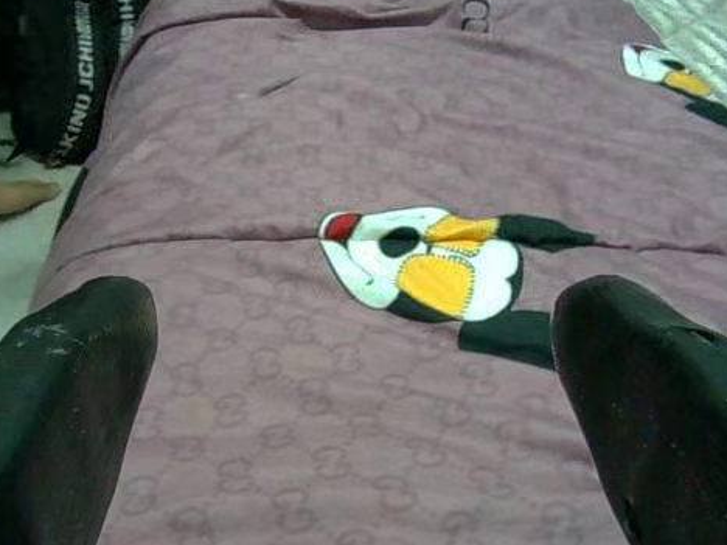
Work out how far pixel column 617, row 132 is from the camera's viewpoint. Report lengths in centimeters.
Approx. 42.1 centimeters
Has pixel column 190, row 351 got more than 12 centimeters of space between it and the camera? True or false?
True
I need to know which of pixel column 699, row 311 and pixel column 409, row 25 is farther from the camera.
Pixel column 409, row 25
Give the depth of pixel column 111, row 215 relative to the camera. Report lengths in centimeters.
Approx. 33.4 centimeters
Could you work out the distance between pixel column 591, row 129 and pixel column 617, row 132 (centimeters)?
Approx. 1.7 centimeters
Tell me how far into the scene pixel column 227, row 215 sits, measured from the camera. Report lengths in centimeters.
Approx. 32.4 centimeters
